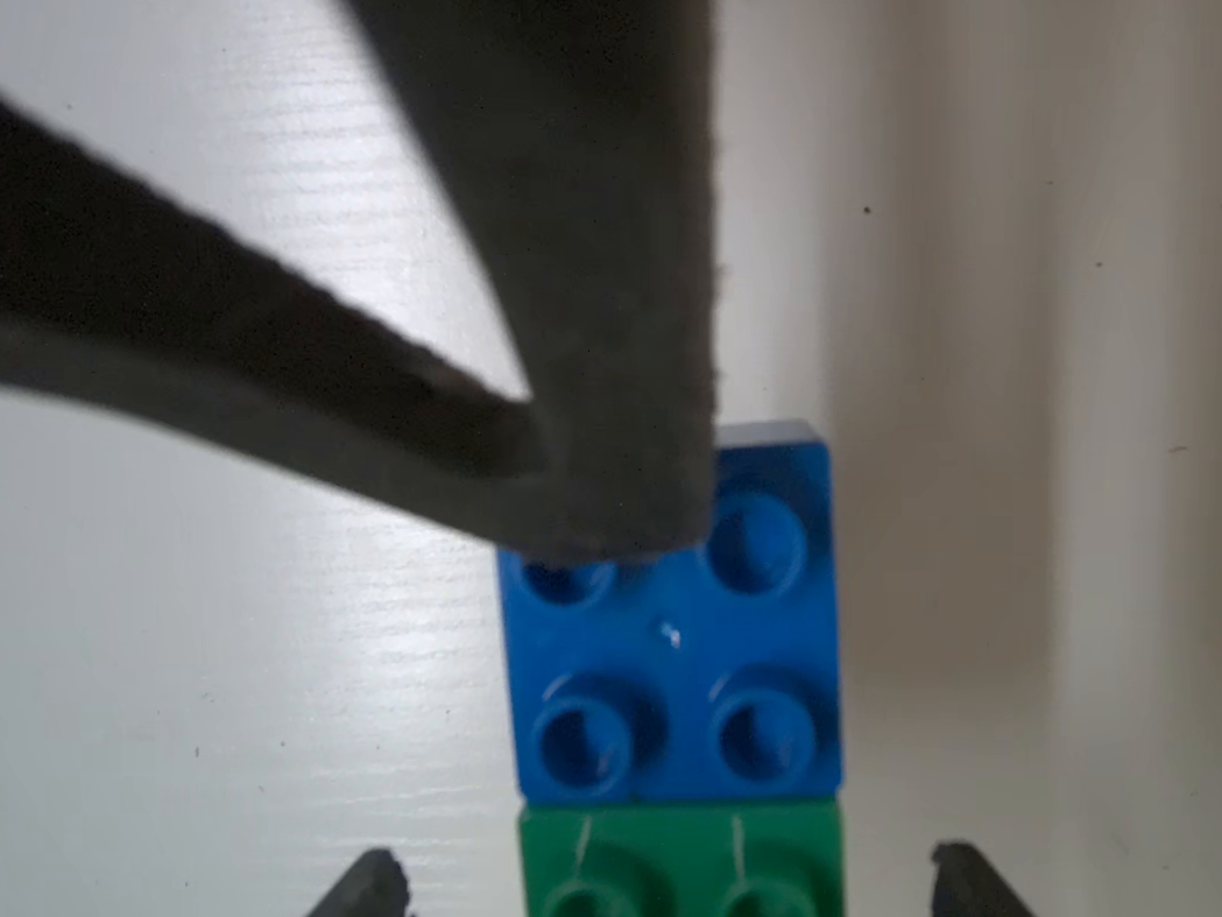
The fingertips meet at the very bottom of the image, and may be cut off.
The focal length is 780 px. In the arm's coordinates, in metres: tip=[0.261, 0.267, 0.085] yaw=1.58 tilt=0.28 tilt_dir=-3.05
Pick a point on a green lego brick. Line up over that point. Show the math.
Green lego brick: at (683, 903)
Going straight down, the gripper lands at: (657, 906)
Offset right in the picture ≈ 0.003 m
Offset up in the picture ≈ 0.009 m
Picture right, in the arm's axes = (cos(yaw), sin(yaw)) = (cos(1.58), sin(1.58)) = (-0.009, 1.000)
Picture up, in the arm's axes = (-sin(yaw), cos(yaw)) = (-1.000, -0.009)
Move = offset right · picture right + offset up · picture up = 0.003 · (-0.009, 1.000) + 0.009 · (-1.000, -0.009) = (-0.009, 0.003) m
New position = tip + move = (0.261, 0.267) + (-0.009, 0.003) = (0.252, 0.270) m
Length of the move = √((-0.009)² + 0.003²) = 0.009 m
Already lined up (within 0.02 m)? 0.009 < 0.02, so yes
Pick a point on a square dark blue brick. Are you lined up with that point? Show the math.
Square dark blue brick: at (676, 670)
Going straight down, the gripper lands at: (657, 906)
Offset right in the picture ≈ 0.002 m
Offset up in the picture ≈ 0.033 m
Picture right, in the arm's axes = (cos(yaw), sin(yaw)) = (cos(1.58), sin(1.58)) = (-0.009, 1.000)
Picture up, in the arm's axes = (-sin(yaw), cos(yaw)) = (-1.000, -0.009)
Move = offset right · picture right + offset up · picture up = 0.002 · (-0.009, 1.000) + 0.033 · (-1.000, -0.009) = (-0.033, 0.002) m
New position = tip + move = (0.261, 0.267) + (-0.033, 0.002) = (0.228, 0.269) m
Length of the move = √((-0.033)² + 0.002²) = 0.033 m
Lined up (within 0.02 m)? 0.033 ≥ 0.02, so no
